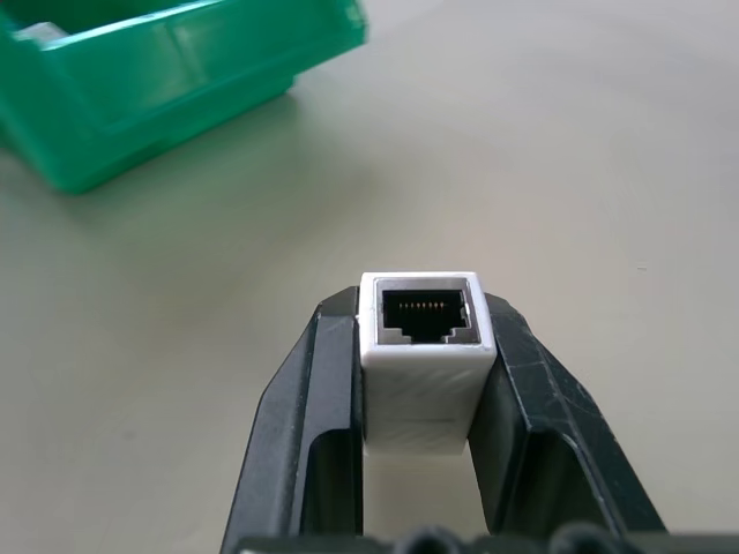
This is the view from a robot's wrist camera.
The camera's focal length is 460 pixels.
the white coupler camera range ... 7.0 cm
